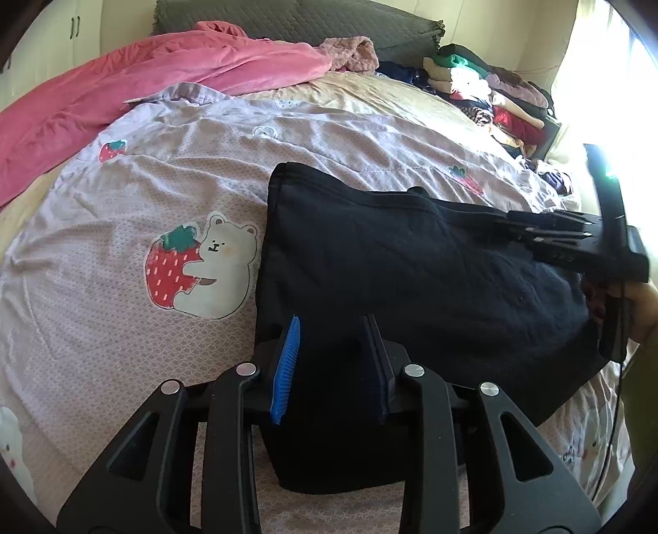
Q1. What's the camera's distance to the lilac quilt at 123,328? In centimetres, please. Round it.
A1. 12 cm

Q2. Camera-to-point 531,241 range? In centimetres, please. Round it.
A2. 18 cm

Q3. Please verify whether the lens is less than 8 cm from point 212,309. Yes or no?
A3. no

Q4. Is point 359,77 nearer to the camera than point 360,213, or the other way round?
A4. point 360,213

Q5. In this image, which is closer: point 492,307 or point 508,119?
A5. point 492,307

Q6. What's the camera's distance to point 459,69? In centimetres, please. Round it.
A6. 110 cm

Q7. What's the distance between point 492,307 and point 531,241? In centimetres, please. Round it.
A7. 8 cm

